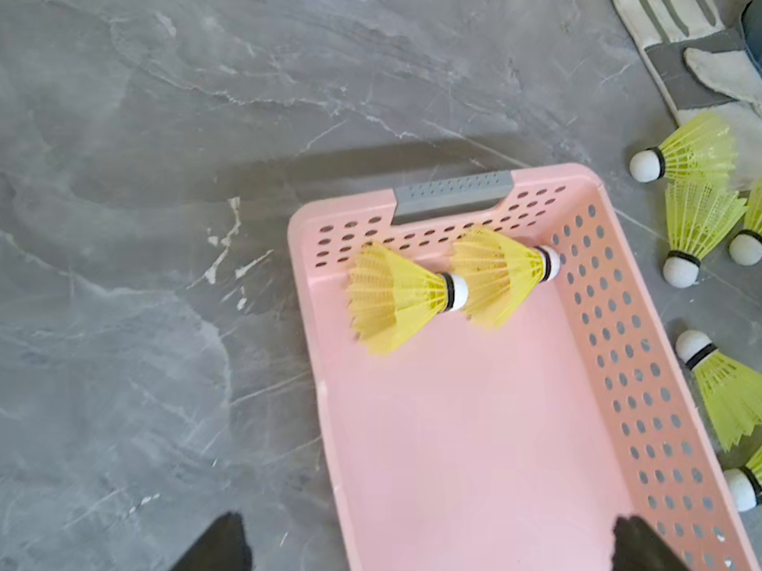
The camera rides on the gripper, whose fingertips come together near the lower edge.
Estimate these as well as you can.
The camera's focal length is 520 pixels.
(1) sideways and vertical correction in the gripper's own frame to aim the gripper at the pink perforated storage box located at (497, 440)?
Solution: right 52 mm, down 180 mm
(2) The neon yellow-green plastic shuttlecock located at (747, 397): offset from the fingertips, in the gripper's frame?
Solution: right 235 mm, down 171 mm, forward 228 mm
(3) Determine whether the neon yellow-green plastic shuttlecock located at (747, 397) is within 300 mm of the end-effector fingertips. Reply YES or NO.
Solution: NO
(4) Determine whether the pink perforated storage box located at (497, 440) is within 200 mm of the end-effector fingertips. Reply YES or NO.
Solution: NO
